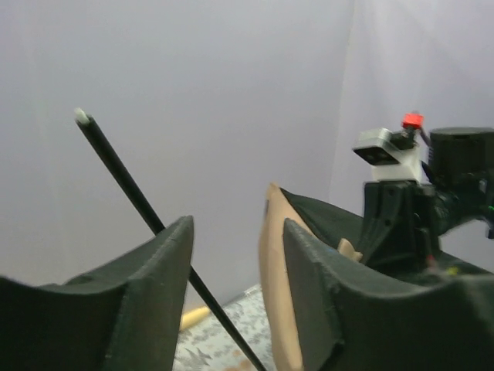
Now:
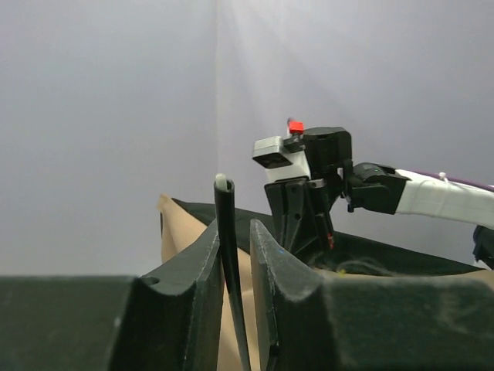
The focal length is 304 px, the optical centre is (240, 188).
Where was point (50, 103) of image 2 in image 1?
[183, 93]
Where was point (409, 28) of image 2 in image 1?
out of view
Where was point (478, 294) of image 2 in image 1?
on the gripper
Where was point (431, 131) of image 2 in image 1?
out of view
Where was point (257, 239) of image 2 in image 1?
on the gripper
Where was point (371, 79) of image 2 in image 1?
out of view
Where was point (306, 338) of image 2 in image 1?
on the gripper
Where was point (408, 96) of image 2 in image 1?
out of view
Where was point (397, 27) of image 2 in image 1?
out of view
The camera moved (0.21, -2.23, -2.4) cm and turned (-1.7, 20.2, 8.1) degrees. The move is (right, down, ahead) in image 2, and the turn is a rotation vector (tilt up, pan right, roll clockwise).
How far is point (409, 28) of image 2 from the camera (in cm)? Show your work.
Match in image 1: out of view, so can't triangulate
Depth ~ 68.7 cm
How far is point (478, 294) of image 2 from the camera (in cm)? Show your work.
Match in image 1: it moves with the camera, so can't triangulate
Depth ~ 3.3 cm
